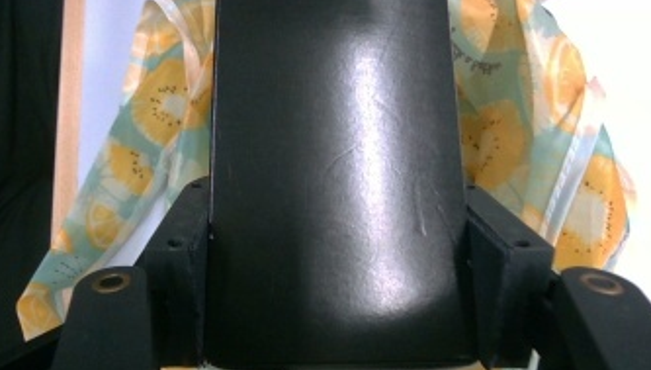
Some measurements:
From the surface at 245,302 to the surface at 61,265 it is fourteen centimetres.
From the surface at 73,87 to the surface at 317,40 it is nineteen centimetres.
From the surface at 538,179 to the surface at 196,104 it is fifteen centimetres.
